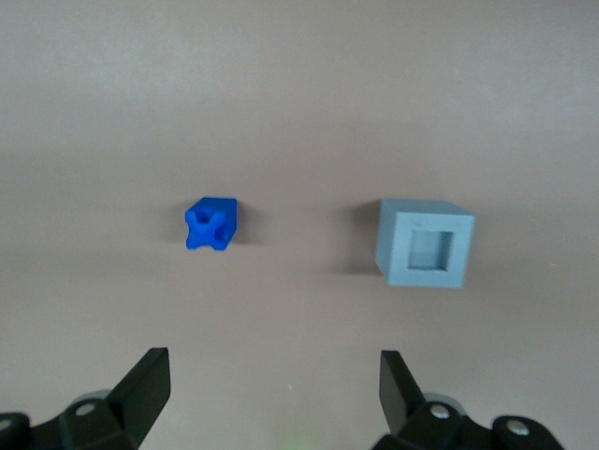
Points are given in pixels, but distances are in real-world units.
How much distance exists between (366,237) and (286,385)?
10.50 inches

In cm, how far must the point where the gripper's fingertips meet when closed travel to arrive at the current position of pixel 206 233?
26.6

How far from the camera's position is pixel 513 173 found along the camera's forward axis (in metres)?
0.478

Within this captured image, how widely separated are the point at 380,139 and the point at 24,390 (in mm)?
648

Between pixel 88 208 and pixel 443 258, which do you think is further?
pixel 88 208

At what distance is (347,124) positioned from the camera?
45.7 centimetres

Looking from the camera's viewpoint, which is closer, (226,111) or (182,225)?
(226,111)

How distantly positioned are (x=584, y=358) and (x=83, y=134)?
2.603ft

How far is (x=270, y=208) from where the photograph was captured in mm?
485

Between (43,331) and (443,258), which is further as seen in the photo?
(43,331)

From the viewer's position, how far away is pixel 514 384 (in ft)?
1.867

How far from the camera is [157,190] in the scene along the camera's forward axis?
18.70 inches

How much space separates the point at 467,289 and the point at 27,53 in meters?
0.649

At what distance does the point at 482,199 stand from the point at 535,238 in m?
0.101

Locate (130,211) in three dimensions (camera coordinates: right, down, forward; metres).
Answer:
(-0.232, -0.019, 0.481)

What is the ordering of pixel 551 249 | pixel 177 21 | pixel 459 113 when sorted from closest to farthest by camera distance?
pixel 177 21 < pixel 459 113 < pixel 551 249

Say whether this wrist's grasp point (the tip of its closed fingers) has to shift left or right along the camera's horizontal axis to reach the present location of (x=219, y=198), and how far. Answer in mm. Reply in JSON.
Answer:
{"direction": "left", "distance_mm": 101}

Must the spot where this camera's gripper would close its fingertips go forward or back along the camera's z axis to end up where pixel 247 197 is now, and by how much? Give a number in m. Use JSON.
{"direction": "forward", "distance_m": 0.325}

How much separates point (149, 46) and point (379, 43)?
27.7 centimetres

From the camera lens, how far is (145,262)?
1.644 ft

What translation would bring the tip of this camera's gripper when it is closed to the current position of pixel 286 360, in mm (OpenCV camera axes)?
(-16, 152, 394)

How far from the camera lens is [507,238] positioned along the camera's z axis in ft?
1.648

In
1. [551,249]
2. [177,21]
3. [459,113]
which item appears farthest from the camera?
[551,249]

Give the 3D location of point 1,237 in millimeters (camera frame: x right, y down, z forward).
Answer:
(-412, 16, 486)

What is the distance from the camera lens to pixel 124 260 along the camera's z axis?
49.9 centimetres

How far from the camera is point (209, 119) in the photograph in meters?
0.452

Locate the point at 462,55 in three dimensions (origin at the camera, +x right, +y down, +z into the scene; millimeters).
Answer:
(195, -208, 438)
